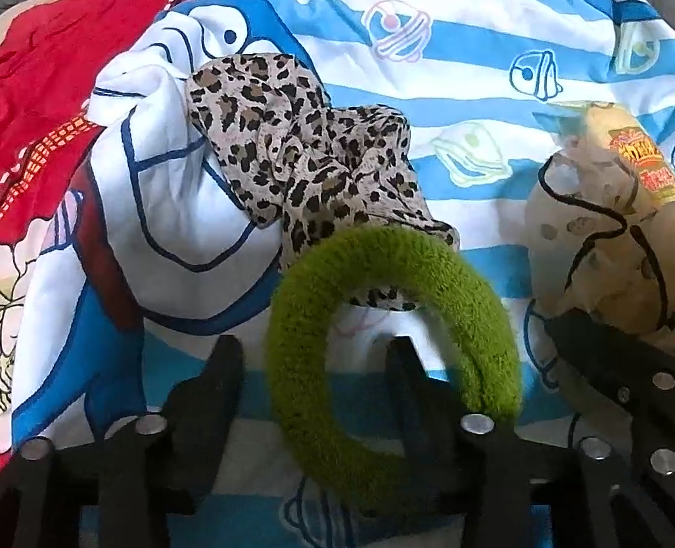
How much distance separates the camera from the spot at pixel column 485, row 438? 7.4 cm
distance camera the spot at pixel column 137, row 435 7.1 cm
the depth at the spot at pixel column 374, row 465? 9.8 cm
Depth reading at the spot at pixel column 608, row 37? 17.6 cm
Estimate how far the spot at pixel column 608, row 37 lies from the spot at pixel column 485, row 438 in the physical scene. 24.5 cm
From where this photo was taken, how far away is the spot at pixel column 465, row 237? 15.6 cm
